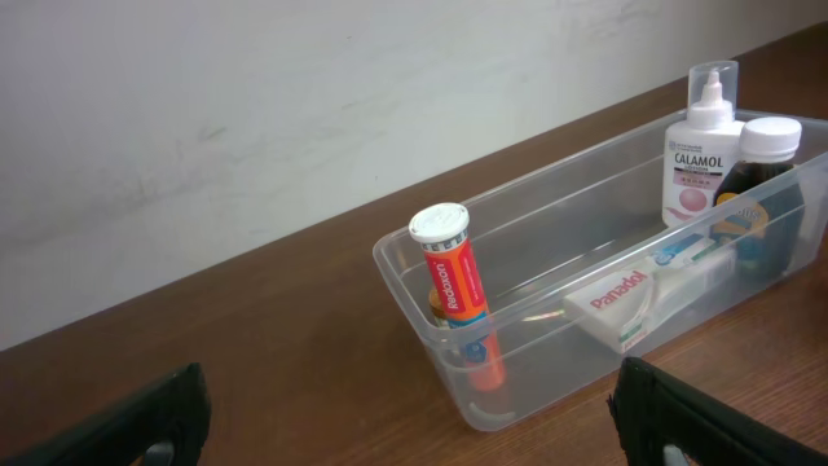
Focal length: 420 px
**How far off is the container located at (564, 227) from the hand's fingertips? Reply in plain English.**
Straight-line range from the fingertips to the container located at (564, 227): 30.1 cm.

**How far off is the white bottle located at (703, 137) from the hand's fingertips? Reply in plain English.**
Straight-line range from the fingertips to the white bottle located at (703, 137): 33.9 cm.

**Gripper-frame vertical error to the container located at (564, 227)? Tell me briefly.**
Move the gripper 8.3 cm down.

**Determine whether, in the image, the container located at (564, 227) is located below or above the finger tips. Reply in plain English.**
The container located at (564, 227) appears above the finger tips in the image.

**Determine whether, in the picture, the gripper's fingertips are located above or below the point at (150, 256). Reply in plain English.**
The gripper's fingertips appear below the point at (150, 256) in the picture.

